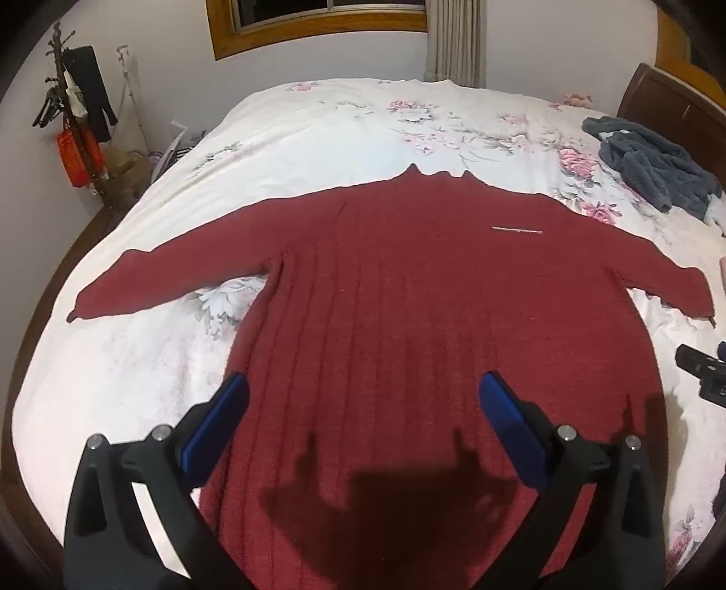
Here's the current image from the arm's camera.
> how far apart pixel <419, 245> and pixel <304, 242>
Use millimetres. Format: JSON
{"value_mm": 141}
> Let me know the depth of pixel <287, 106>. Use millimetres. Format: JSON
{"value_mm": 785}
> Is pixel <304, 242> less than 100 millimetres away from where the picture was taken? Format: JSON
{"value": false}
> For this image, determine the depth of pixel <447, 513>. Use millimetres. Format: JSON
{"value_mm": 148}
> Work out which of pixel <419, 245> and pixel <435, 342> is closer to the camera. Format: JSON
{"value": "pixel <435, 342>"}
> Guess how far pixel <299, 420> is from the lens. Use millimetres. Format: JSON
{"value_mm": 195}
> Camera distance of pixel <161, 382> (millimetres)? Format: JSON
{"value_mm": 213}
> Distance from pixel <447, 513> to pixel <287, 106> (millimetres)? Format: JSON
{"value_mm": 1097}
